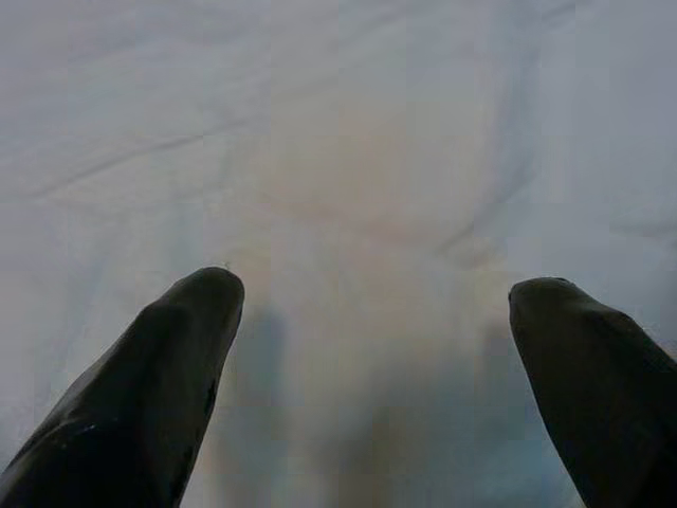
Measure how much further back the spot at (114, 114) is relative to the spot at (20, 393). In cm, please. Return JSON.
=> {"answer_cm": 3.1}
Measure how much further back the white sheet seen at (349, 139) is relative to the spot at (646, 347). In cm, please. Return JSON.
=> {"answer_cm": 8.2}
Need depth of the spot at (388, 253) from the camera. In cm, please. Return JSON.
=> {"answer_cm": 13.6}
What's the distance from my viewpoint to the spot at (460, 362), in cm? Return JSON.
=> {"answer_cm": 12.3}
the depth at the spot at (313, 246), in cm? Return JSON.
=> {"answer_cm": 13.9}
